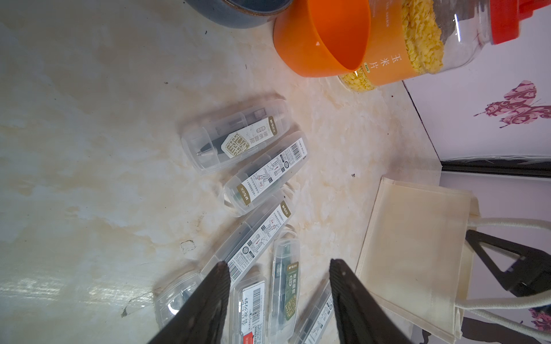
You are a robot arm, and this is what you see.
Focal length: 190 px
the depth move for the barcode label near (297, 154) to reach the blue bowl near (232, 13), relative to the camera, is closer
Looking at the orange cup and the canvas bag near (414, 268), the one lying farther from the gripper's fingertips is the canvas bag.
Since the canvas bag near (414, 268) won't move, the blue bowl near (232, 13) must go to the right in the image to meet it.
Since the canvas bag near (414, 268) won't move, the case near (224, 141) must go to the right in the image to meet it.
In the image, the sideways direction toward the barcode label for the gripper is right.
Sliding the orange cup over to the barcode label would move it in the image in this vertical direction: down.
Sliding the canvas bag near (414, 268) over to the case near (224, 141) would move it in the image in this vertical direction: up.
